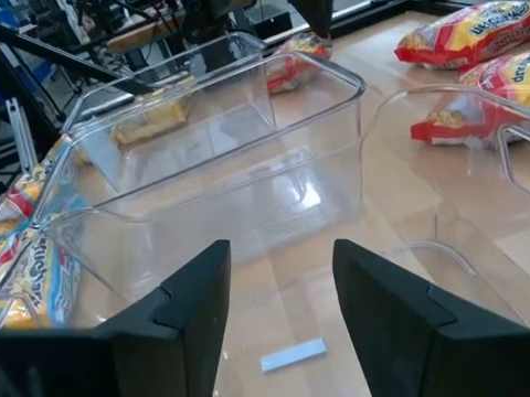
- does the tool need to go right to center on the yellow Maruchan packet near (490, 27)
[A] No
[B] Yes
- [B] Yes
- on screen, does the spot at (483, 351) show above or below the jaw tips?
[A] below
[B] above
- [A] below
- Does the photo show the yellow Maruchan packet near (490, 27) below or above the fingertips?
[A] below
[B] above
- [B] above
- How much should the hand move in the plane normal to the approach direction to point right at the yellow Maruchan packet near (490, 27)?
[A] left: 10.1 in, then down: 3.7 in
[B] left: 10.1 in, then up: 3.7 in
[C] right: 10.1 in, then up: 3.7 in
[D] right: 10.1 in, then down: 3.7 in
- [C] right: 10.1 in, then up: 3.7 in
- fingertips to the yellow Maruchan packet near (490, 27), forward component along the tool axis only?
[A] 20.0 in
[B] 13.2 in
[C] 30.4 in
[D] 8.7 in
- [B] 13.2 in
